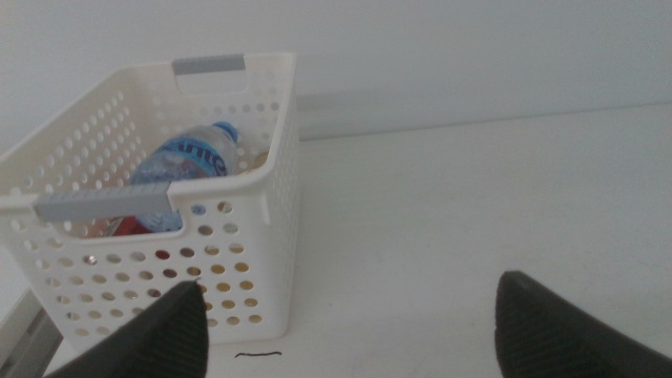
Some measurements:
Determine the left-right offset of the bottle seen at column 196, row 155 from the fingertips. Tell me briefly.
Looks like 4.4 inches left.
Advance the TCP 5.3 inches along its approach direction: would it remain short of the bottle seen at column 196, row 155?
yes
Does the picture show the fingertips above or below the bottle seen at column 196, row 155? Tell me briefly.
The fingertips appear below the bottle seen at column 196, row 155 in the picture.
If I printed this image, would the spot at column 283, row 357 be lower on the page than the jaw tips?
Yes.
